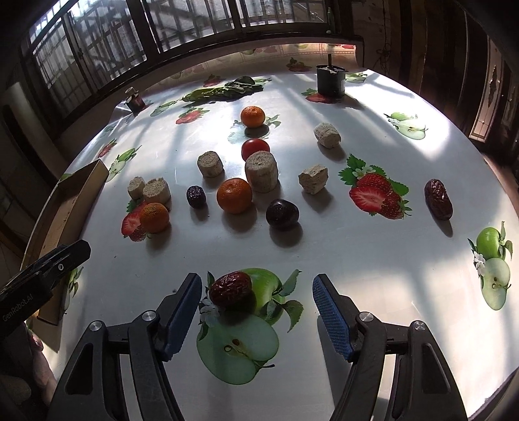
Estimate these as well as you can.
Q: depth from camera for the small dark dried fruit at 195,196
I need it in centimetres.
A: 18.6 centimetres.
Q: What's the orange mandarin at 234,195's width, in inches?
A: 1.3 inches.
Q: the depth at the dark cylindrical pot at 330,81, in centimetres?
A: 28.4 centimetres.
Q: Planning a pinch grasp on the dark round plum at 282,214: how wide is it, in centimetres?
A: 2.6 centimetres.
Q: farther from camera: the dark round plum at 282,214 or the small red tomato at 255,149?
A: The small red tomato.
